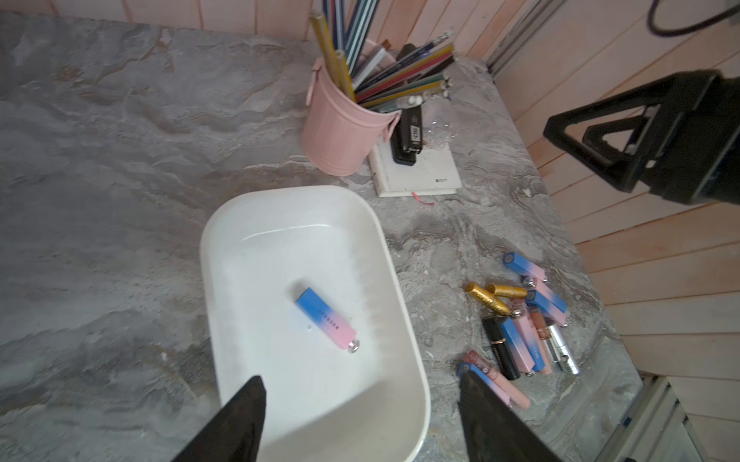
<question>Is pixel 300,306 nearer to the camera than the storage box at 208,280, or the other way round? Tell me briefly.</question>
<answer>The storage box at 208,280, it seems.</answer>
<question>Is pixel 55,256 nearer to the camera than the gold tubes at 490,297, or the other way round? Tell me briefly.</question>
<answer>Pixel 55,256, it seems.</answer>
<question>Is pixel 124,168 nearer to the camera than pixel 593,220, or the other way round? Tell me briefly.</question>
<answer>Pixel 124,168, it seems.</answer>
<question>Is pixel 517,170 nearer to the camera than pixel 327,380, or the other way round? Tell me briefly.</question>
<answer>Pixel 327,380, it seems.</answer>
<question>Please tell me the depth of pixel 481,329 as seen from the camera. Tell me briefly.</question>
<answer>36.9 centimeters, roughly.</answer>
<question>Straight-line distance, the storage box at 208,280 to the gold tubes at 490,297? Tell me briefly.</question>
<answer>Estimated: 34.9 centimeters.</answer>
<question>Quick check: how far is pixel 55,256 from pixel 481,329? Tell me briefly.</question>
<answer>Roughly 46.6 centimeters.</answer>
